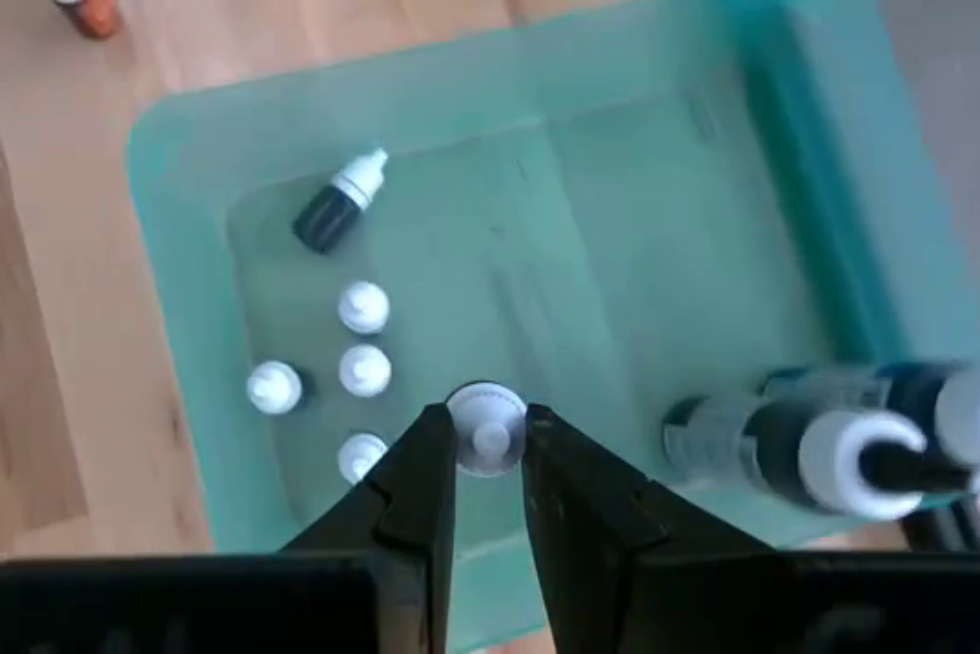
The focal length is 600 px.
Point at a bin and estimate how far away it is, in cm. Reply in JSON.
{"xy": [463, 235], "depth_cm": 25.1}
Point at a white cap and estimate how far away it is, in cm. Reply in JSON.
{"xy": [483, 432], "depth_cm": 10.1}
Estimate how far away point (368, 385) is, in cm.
21.3
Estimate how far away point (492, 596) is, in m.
0.233
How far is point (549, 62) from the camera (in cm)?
26.2
